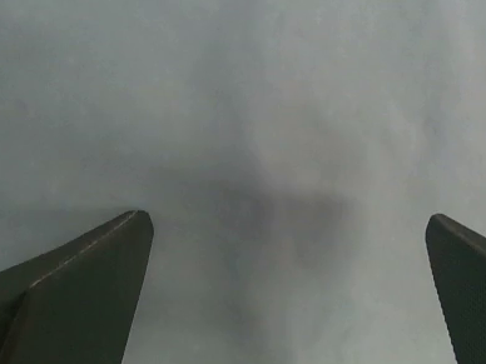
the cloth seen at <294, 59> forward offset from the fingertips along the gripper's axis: 52 mm
